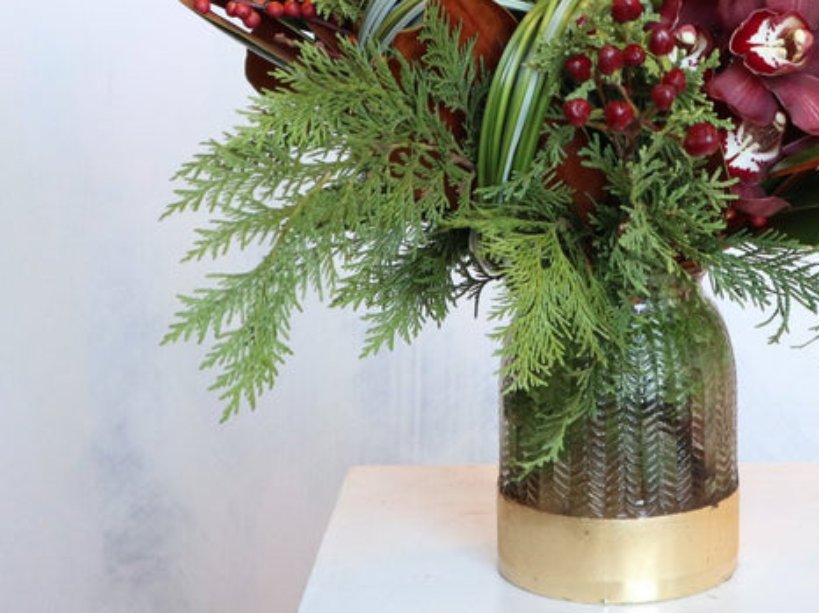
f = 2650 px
(1) Could you work out the distance between the textured glass vase at <631, 469> and the evergreen sprig at <334, 206>? Measure in meters. Roughly is fine. Number only.
Solution: 0.2
(2) camera to the evergreen sprig at <334, 206> distance pls
Measure in meters. Roughly is fine. Number only.
Solution: 1.2
